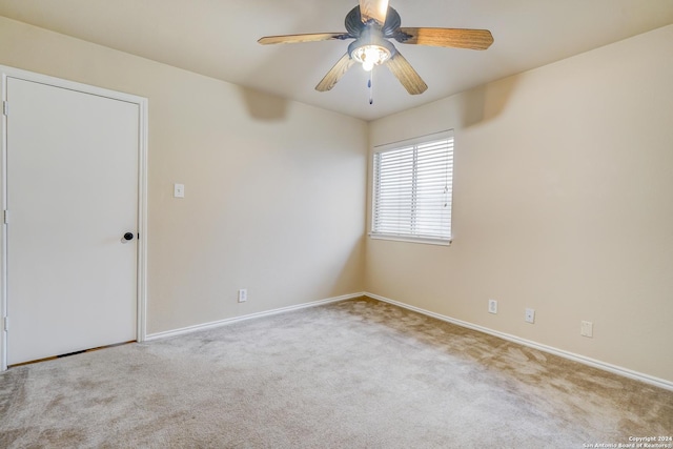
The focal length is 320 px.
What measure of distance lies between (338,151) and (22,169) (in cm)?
293

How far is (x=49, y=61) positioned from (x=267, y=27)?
162 cm

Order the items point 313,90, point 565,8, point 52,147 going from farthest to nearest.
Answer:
point 313,90, point 52,147, point 565,8

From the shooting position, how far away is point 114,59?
2.54 metres

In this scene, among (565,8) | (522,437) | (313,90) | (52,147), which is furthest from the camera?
(313,90)

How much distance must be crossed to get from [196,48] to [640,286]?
3713 mm

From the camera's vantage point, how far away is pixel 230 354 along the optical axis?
2.52 meters

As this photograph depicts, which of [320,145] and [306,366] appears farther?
[320,145]

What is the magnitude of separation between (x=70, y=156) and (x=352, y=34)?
2255mm

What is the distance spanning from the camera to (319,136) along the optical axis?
385cm

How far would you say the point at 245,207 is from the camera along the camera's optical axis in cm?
329

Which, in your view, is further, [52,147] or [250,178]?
[250,178]

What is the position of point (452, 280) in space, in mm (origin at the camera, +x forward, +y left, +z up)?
(3326, -1222, -586)

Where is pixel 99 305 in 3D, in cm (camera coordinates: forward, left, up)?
(256, 192, -65)

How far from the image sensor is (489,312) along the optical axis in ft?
9.96

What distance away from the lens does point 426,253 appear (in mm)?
3598

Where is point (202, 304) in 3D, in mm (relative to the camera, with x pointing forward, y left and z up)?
(3053, 1294, -771)

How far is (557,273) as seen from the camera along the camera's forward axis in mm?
2588

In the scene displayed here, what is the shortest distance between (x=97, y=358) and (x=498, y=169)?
370 cm

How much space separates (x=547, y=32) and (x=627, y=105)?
785mm

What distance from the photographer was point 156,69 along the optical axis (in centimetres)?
273

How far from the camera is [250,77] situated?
9.75ft
